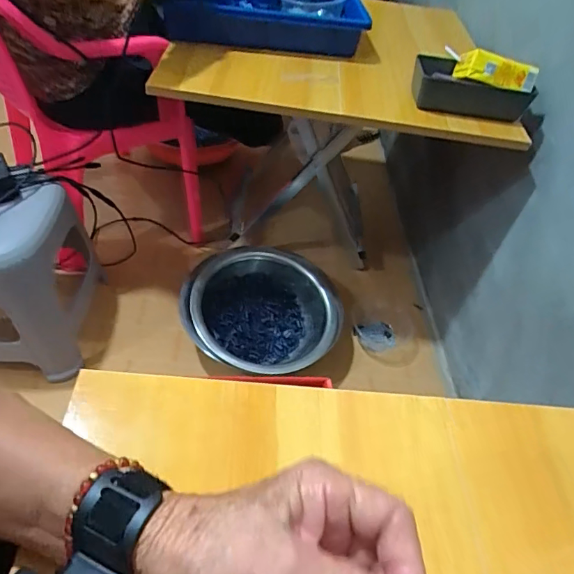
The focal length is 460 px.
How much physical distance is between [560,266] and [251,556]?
2.276 feet

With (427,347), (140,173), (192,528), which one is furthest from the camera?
(140,173)

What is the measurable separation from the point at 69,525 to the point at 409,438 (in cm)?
24.3

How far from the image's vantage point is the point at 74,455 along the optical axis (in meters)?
0.246

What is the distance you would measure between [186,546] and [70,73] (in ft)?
2.717

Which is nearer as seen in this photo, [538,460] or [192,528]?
[192,528]

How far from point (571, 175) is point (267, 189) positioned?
648 mm

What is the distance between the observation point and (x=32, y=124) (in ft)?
2.946

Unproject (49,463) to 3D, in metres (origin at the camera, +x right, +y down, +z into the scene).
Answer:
(-0.126, 0.093, 0.238)

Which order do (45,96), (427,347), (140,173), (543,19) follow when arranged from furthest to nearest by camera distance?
1. (140,173)
2. (427,347)
3. (45,96)
4. (543,19)

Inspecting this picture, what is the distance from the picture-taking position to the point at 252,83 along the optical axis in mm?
795

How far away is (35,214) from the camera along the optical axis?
772 mm

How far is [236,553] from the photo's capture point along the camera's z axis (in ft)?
0.646

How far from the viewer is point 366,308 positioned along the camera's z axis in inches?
42.36

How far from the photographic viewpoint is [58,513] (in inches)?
8.97

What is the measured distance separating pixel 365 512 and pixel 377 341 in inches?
34.28

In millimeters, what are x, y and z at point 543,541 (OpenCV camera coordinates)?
(177, 176, 328)

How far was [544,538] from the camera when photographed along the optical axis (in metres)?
0.329

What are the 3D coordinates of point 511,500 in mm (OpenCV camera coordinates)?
(164, 156, 345)

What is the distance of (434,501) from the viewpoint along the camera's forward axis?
0.338 m

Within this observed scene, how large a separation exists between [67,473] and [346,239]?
117.9 centimetres

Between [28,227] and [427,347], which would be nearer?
[28,227]

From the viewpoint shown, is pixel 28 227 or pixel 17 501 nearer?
pixel 17 501
